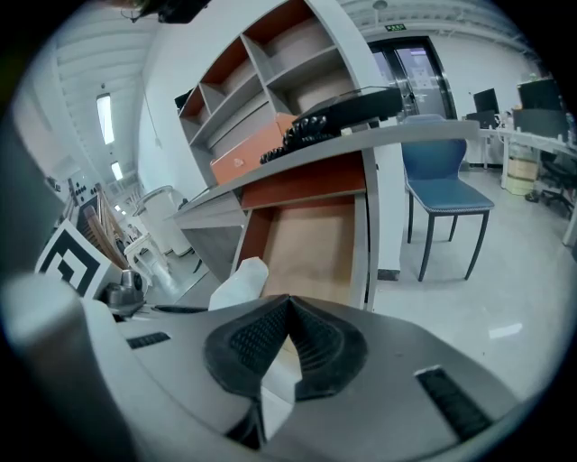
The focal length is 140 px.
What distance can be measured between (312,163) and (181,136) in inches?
52.17

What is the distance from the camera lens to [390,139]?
0.064 metres

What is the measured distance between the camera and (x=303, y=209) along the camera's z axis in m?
0.255

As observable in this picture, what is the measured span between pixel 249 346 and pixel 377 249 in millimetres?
169

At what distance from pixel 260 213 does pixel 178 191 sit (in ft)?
5.891

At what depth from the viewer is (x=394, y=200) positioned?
476 millimetres

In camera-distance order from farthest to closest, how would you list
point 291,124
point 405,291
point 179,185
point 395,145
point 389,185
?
point 179,185 → point 405,291 → point 389,185 → point 395,145 → point 291,124

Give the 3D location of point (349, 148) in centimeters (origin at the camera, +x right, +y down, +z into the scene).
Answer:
(4.0, -5.2, 8.0)

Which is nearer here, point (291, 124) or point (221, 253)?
point (291, 124)

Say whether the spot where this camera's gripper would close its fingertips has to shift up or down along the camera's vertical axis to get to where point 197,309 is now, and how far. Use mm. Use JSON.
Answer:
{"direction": "down", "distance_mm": 51}

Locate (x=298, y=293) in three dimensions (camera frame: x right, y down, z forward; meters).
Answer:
(0.014, 0.105, 0.199)

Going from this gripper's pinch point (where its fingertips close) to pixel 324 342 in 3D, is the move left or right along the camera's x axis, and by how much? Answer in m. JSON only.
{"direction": "right", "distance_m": 0.025}

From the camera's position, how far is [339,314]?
0.067 meters

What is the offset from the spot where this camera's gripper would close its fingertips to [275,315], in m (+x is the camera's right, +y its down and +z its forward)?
(-0.002, 0.004, -0.028)

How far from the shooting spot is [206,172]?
2.493 feet

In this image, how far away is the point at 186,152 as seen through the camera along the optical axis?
910mm

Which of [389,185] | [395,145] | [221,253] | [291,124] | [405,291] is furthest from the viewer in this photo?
[221,253]

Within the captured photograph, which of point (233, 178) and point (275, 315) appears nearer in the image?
point (275, 315)

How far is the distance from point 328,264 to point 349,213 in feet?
0.283

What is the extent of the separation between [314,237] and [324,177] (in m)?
0.103

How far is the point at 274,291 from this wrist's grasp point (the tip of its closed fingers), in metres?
0.134

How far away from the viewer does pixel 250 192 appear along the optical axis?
23.1 centimetres

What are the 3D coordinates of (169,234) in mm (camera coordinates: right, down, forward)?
(-1367, 90, 1240)

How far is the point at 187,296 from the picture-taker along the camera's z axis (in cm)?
67.7

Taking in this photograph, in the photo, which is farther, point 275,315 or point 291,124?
point 291,124

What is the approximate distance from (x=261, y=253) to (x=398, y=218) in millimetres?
588

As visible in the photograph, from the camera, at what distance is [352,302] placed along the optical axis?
0.113 meters
